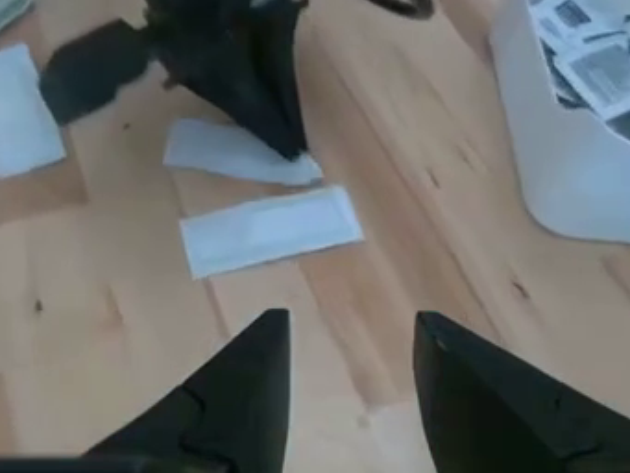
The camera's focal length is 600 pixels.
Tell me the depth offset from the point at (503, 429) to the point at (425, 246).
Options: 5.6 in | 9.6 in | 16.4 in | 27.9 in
9.6 in

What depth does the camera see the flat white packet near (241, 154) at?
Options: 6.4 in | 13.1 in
13.1 in

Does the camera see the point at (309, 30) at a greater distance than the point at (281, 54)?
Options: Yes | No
Yes

